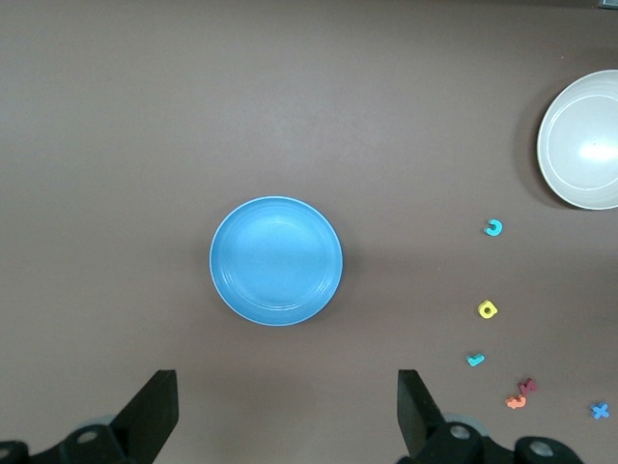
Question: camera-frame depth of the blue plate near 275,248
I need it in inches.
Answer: 22.7 inches

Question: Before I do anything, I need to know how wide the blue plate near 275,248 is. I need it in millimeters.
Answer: 198 millimeters

